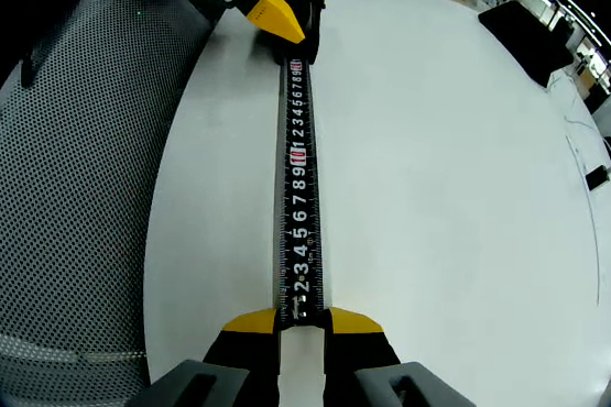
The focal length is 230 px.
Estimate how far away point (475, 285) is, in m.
0.125
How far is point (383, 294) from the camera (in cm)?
12.6
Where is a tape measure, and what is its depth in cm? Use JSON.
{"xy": [302, 307], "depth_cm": 10.5}
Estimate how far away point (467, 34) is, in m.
0.265
